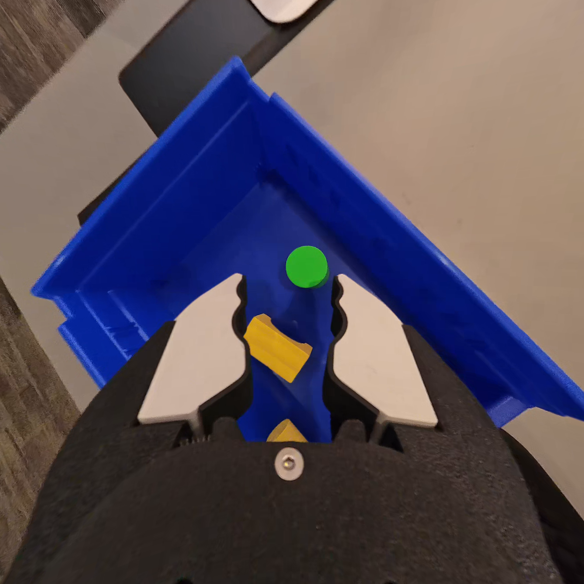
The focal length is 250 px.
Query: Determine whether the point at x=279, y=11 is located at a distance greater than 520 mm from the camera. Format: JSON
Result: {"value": false}
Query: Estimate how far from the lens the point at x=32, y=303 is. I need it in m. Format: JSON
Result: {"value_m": 0.303}
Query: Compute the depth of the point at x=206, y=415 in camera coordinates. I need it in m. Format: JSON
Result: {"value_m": 0.064}
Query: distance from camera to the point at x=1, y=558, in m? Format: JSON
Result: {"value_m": 1.278}
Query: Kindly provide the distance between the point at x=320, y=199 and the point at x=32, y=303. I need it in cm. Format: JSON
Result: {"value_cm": 37.0}
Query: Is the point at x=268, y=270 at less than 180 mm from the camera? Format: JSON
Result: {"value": false}
